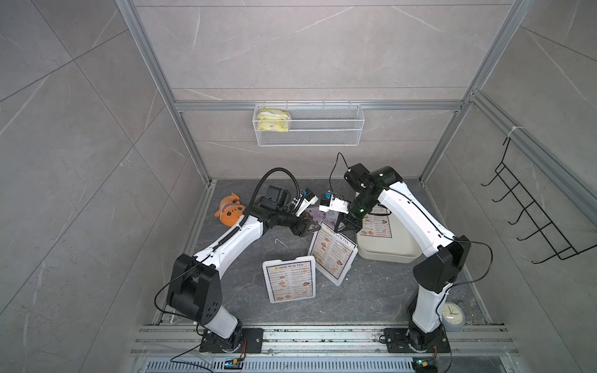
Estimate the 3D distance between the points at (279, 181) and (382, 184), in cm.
74.5
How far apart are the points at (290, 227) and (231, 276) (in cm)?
35.6
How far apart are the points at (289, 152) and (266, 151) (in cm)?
11.5
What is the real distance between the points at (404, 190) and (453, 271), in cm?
21.3
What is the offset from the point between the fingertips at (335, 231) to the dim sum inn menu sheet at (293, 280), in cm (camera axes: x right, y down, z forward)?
-14.0, 16.8, 0.8
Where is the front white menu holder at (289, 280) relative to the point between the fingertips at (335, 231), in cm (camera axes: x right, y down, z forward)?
-15.3, 16.6, 0.6
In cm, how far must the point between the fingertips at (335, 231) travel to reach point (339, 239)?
3.0
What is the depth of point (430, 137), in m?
1.080
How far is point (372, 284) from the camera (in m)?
0.878
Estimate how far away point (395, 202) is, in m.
0.536
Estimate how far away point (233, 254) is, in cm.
51.9
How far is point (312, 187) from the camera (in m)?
1.219
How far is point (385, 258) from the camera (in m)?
0.912
